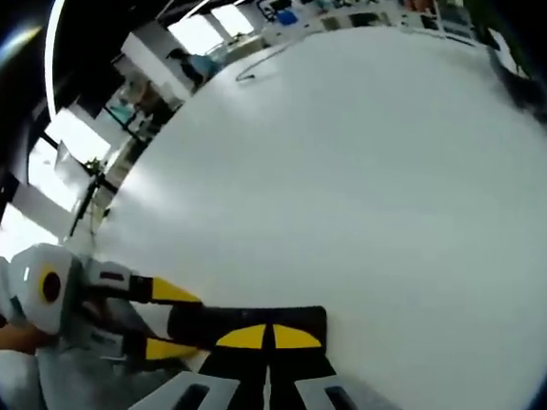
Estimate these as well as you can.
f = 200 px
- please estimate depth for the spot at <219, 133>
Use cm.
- About 36.3 centimeters from the camera.
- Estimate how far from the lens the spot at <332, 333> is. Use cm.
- I'd estimate 10.8 centimeters.
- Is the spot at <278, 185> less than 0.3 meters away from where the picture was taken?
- yes
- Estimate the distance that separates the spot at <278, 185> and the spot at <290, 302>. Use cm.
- Estimated: 11.8 centimeters.
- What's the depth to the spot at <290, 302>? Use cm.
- Depth: 13.4 centimeters.
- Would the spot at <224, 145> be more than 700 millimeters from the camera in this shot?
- no
